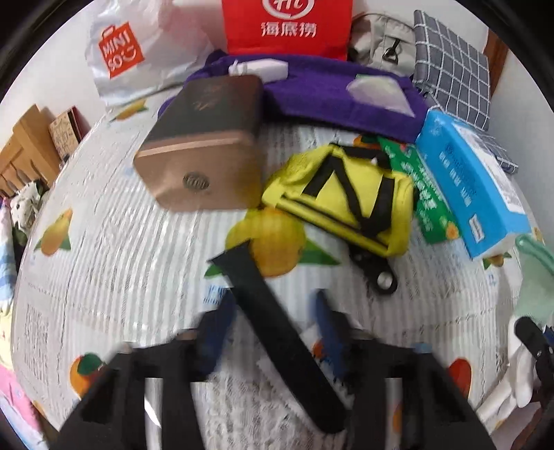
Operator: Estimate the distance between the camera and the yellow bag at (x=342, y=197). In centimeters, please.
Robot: about 13.5 cm
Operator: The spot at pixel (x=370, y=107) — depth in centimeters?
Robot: about 17.6 cm
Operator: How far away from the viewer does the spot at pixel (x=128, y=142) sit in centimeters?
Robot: about 21.0 cm
